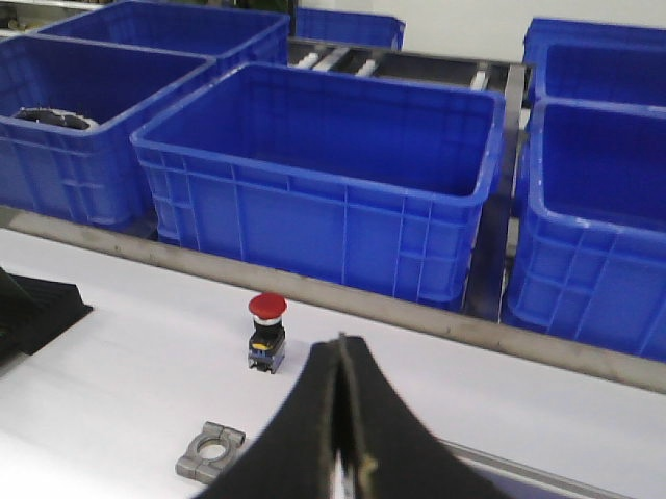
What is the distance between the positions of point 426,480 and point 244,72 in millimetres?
845

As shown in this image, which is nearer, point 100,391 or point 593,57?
point 100,391

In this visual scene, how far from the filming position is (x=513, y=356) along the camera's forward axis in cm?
58.7

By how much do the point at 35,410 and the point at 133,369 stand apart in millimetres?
91

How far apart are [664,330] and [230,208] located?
491 mm

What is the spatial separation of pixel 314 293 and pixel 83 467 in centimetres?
30.9

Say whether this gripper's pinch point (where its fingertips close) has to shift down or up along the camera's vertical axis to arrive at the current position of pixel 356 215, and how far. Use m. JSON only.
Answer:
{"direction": "up", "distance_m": 0.057}

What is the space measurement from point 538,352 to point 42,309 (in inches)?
21.44

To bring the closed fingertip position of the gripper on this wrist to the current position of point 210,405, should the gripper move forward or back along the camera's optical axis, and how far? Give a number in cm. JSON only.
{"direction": "forward", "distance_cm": 37.9}

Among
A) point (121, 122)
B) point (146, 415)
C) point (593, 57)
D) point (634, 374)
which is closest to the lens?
point (146, 415)

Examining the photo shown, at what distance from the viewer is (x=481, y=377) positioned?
1.805ft

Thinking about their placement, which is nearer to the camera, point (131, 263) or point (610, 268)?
point (610, 268)

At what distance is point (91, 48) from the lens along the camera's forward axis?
3.013ft

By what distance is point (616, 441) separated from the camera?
48.5cm

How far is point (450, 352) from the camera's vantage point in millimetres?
584

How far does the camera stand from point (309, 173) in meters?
0.562

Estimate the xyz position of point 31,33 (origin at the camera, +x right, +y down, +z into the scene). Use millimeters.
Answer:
(-559, -383, 968)

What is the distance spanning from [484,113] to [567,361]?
0.378 meters

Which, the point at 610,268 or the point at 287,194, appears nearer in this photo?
the point at 610,268

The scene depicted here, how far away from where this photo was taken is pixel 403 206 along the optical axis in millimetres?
542

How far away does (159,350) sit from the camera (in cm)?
55.9

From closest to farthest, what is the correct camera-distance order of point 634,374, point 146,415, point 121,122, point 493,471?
point 493,471
point 146,415
point 634,374
point 121,122

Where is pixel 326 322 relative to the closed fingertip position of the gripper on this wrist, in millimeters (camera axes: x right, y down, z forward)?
(-7, 71, 503)

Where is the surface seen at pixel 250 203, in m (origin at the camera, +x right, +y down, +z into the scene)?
(-0.095, -0.041, 0.612)

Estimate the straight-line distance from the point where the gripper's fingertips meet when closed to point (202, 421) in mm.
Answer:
406

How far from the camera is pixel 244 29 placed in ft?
3.757

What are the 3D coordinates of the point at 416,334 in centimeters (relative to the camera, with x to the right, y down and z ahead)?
(10.3, 11.5, 60.9)
